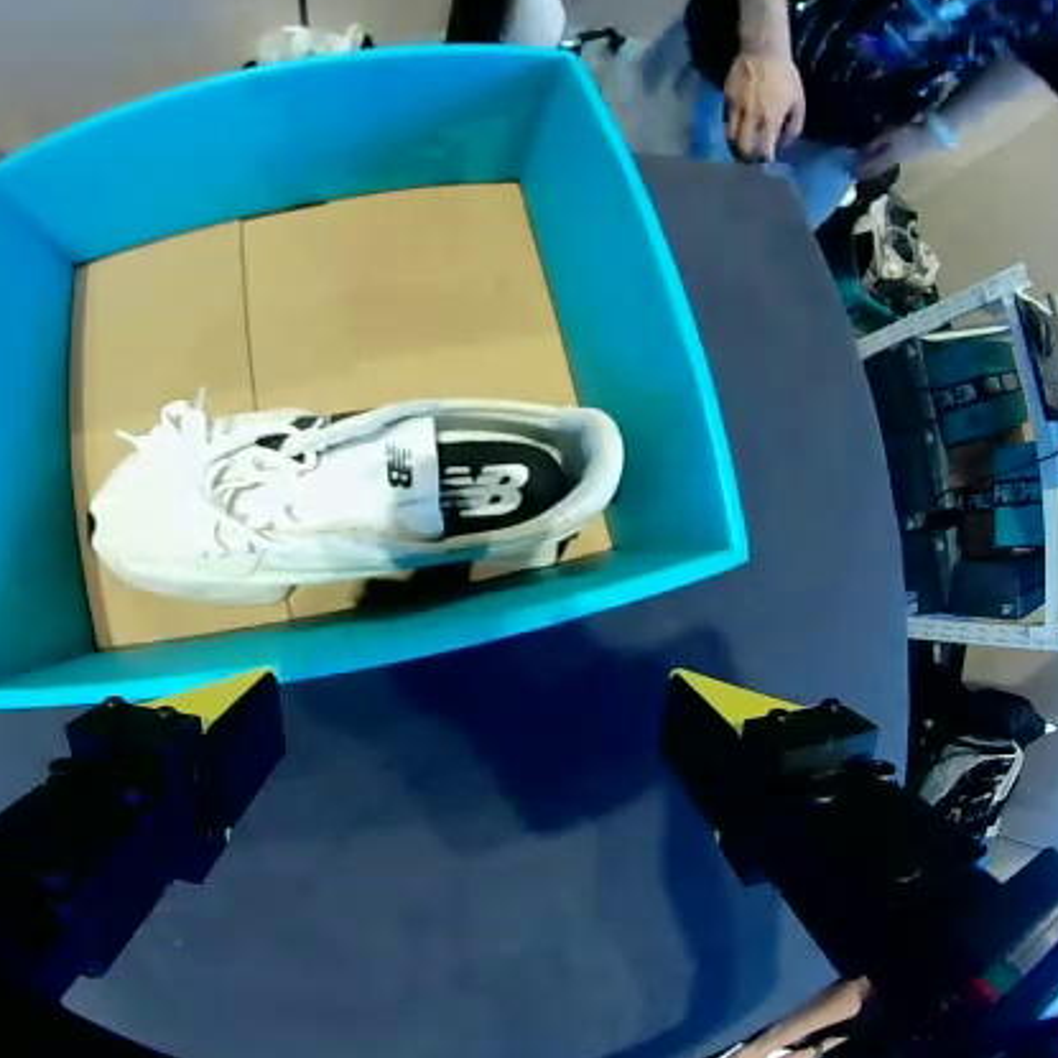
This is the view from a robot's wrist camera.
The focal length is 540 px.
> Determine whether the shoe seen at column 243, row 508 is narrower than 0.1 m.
yes
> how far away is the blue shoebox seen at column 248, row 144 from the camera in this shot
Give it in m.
0.260 m
